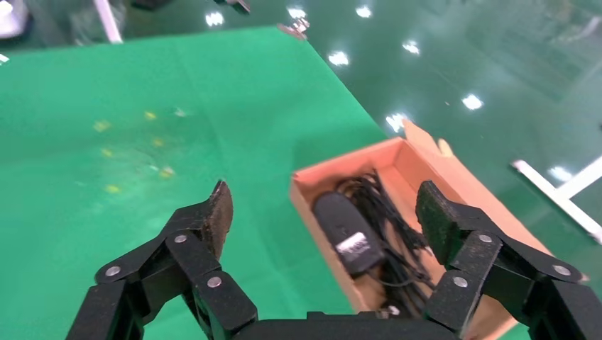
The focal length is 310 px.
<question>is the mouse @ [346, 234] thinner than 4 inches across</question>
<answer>yes</answer>
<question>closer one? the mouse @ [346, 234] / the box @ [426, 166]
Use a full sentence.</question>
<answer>Measured from the camera, the closer of the mouse @ [346, 234] and the box @ [426, 166] is the mouse.</answer>
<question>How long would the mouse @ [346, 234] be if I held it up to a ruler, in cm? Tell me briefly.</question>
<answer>The longest side of the mouse @ [346, 234] is approximately 10.0 centimetres.</answer>
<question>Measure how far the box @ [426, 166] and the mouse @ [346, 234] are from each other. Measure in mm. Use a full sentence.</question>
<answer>As the crow flies, the box @ [426, 166] to the mouse @ [346, 234] is 158 millimetres.</answer>
